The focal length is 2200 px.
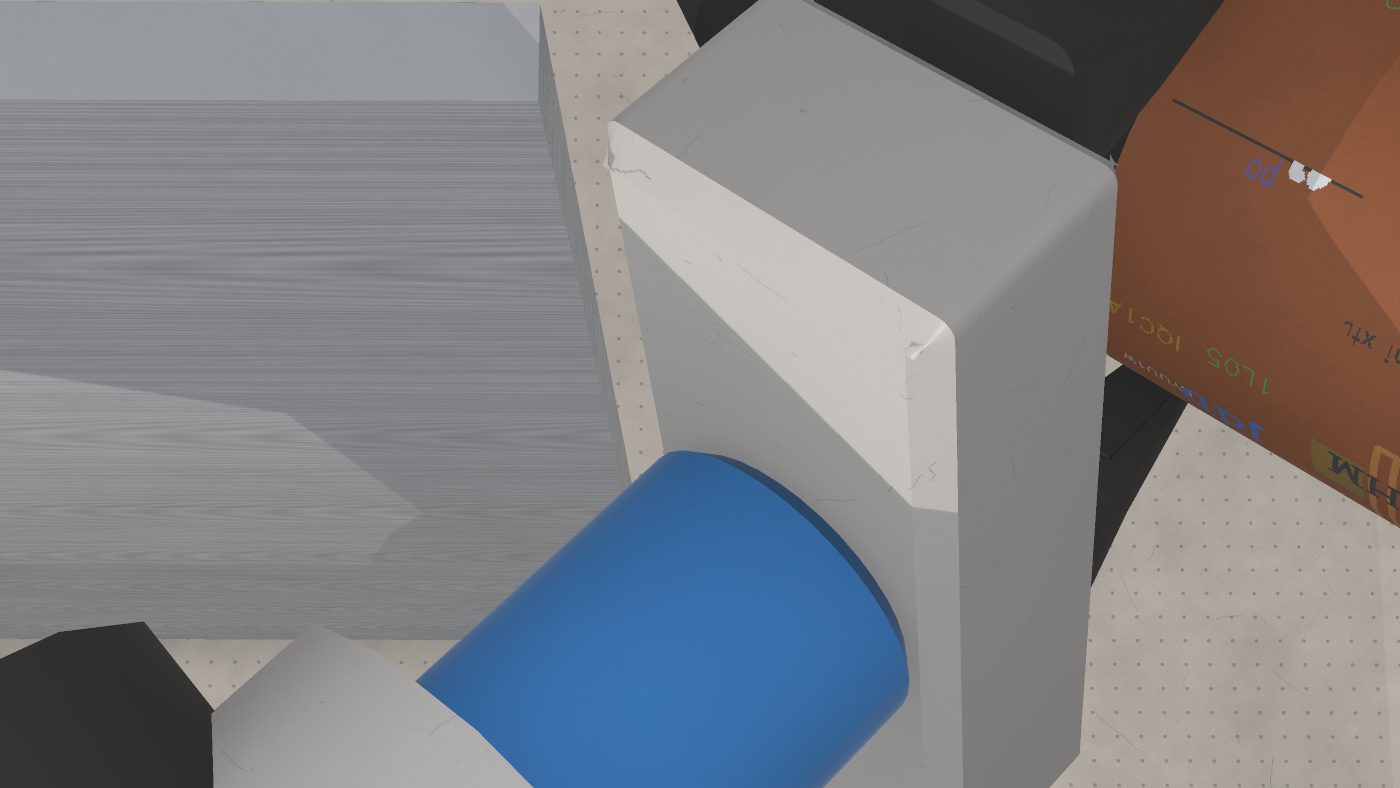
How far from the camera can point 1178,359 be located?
1.108ft

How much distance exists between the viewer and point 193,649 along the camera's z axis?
1529mm

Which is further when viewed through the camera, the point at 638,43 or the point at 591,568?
the point at 638,43

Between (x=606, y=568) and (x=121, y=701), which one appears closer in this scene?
(x=121, y=701)

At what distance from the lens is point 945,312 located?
0.249 meters

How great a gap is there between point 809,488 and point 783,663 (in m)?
0.024

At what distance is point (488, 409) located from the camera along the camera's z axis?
2.367ft

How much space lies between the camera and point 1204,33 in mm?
319

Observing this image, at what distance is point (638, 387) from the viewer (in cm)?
156.6

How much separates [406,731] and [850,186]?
83 mm

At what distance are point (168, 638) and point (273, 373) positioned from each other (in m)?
0.908

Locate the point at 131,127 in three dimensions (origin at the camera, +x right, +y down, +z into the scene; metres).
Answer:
(-0.113, -0.053, 0.439)

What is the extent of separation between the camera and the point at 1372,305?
1.004 feet

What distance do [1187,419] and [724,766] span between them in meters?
1.326

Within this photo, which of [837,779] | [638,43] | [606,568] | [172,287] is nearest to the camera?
[606,568]

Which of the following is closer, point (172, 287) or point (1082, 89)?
point (1082, 89)

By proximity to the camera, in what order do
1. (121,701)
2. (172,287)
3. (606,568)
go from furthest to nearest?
(172,287), (606,568), (121,701)

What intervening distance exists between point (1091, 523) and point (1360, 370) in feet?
0.142

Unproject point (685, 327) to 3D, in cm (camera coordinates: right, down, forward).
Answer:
(-0.2, -0.9, 28.7)

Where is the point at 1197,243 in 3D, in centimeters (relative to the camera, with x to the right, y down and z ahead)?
(7.3, -2.2, 32.2)

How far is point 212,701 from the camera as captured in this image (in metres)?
1.522

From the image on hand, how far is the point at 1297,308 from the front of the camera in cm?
31.4
